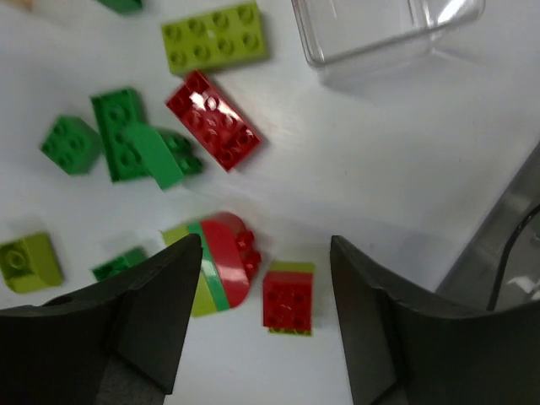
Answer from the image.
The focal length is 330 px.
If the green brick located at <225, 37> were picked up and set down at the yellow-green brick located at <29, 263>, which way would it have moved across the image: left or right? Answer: left
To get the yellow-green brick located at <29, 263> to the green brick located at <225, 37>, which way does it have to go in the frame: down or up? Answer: up
